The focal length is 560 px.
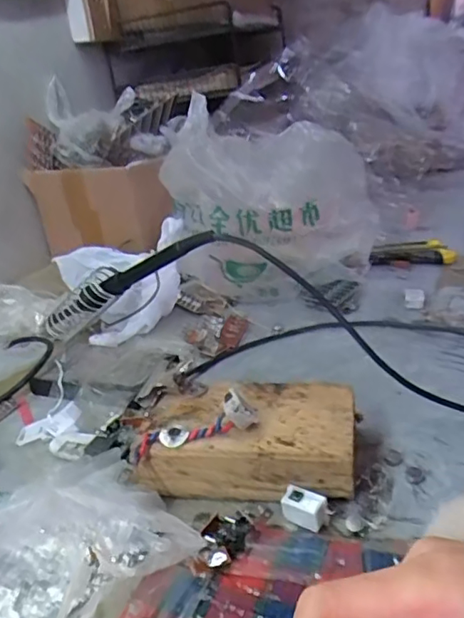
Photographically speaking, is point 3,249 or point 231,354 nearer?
point 231,354

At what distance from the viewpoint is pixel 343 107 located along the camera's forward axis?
81.9 centimetres

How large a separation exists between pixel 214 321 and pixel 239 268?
66 millimetres

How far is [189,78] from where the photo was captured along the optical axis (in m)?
0.928

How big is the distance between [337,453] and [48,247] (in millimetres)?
637

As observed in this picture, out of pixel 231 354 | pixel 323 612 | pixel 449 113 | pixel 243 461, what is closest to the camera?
pixel 323 612

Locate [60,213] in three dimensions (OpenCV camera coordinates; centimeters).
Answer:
(-24.5, -13.7, 80.7)

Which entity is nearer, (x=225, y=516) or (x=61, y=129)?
(x=225, y=516)

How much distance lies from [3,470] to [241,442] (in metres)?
0.190

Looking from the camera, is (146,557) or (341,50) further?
(341,50)

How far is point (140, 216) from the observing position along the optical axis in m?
0.749

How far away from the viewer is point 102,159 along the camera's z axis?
2.518 feet

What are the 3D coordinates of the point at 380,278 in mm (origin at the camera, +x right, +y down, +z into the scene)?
(181, -37, 679)

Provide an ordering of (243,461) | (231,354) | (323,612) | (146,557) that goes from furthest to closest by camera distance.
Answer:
(231,354) → (243,461) → (146,557) → (323,612)

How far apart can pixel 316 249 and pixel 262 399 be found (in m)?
0.240

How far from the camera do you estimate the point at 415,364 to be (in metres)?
0.494

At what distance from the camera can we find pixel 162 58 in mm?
924

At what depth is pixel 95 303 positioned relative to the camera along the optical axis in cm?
47.2

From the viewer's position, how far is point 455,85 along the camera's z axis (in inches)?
44.75

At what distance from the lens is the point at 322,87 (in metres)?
0.773

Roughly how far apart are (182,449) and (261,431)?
52mm

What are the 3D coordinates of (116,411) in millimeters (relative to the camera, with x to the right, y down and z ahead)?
(-97, 86, 478)

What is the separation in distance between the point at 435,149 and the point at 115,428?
37.22 inches
